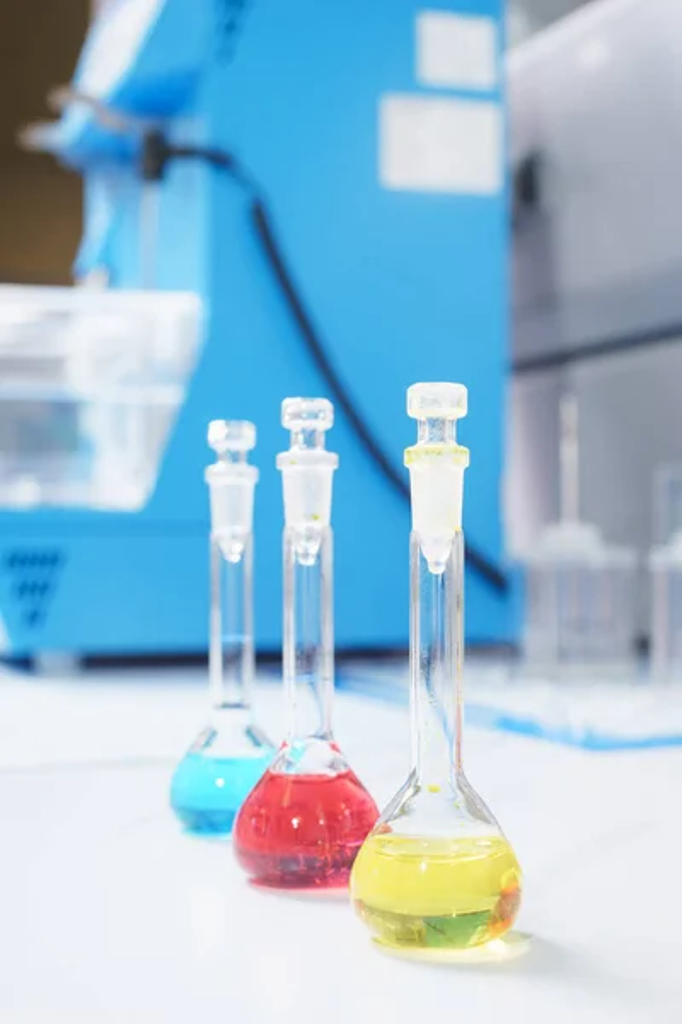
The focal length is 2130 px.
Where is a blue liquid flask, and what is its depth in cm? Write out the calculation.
Pixel: (229, 649)
Edge pixels: (219, 833), (236, 424)
Size in the image = √((236 − 219)² + (833 − 424)²) = 409 px
Real size ≈ 13.0 cm
Distance from the camera = focal length × real size ÷ size in the image = 2130 × 13.0 ÷ 409 = 67.7 cm
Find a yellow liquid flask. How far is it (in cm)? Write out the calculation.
Pixel: (439, 809)
Edge pixels: (439, 384), (439, 958)
Size in the image = 958 − 384 = 574 px
Real size ≈ 15.0 cm
Distance from the camera = focal length × real size ÷ size in the image = 2130 × 15.0 ÷ 574 = 55.7 cm
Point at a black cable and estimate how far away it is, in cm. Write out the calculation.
Pixel: (304, 321)
Edge pixels: (157, 137), (502, 591)
Size in the image = √((502 − 157)² + (591 − 137)²) = 570 px
Real size ≈ 35.1 cm
Distance from the camera = focal length × real size ÷ size in the image = 2130 × 35.1 ÷ 570 = 131.2 cm
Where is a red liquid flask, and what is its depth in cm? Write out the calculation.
Pixel: (309, 758)
Edge pixels: (302, 888), (309, 400)
Size in the image = √((309 − 302)² + (888 − 400)²) = 488 px
Real size ≈ 14.0 cm
Distance from the camera = focal length × real size ÷ size in the image = 2130 × 14.0 ÷ 488 = 61.1 cm
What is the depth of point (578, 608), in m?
1.36
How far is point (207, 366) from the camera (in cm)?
128.8
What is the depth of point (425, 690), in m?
0.56
